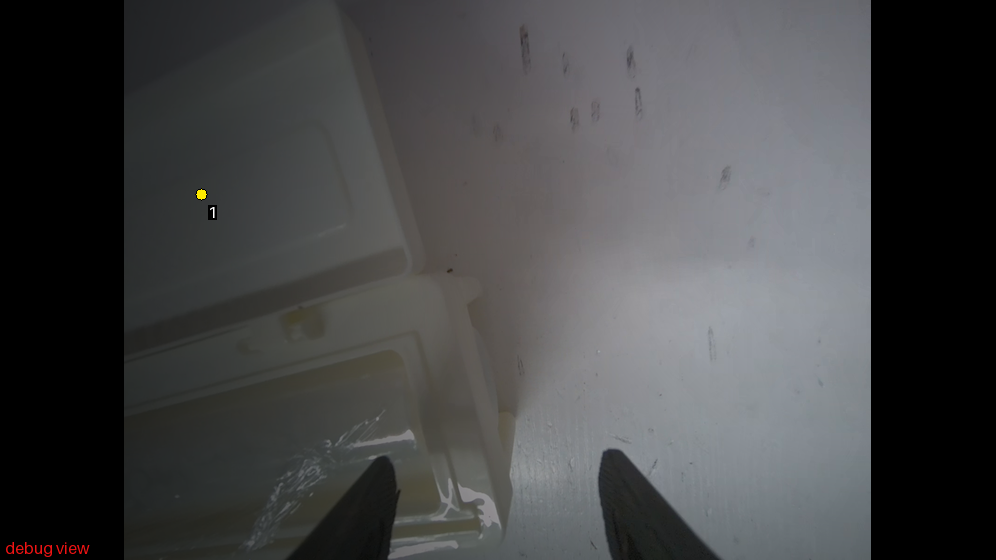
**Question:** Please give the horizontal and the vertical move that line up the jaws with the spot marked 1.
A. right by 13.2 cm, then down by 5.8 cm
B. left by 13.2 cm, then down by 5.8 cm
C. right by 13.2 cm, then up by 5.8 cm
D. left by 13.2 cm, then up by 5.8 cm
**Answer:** D. left by 13.2 cm, then up by 5.8 cm

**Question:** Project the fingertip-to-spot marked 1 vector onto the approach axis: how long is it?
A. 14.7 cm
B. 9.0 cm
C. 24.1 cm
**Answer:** B. 9.0 cm

